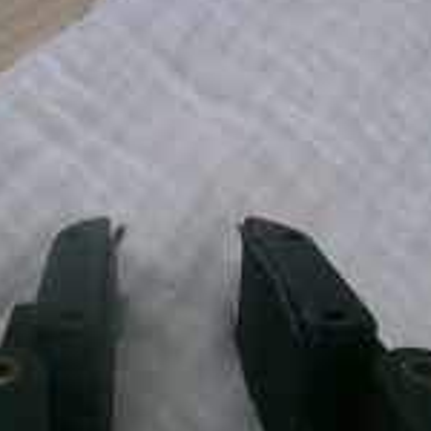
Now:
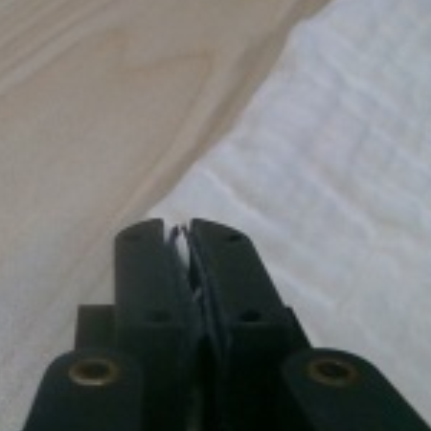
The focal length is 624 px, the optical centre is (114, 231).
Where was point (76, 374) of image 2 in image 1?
on the gripper
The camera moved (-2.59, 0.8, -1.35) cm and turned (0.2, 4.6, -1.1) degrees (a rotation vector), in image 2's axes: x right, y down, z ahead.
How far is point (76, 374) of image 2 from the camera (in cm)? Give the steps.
Match in image 1: it moves with the camera, so can't triangulate
Depth ≈ 7.1 cm
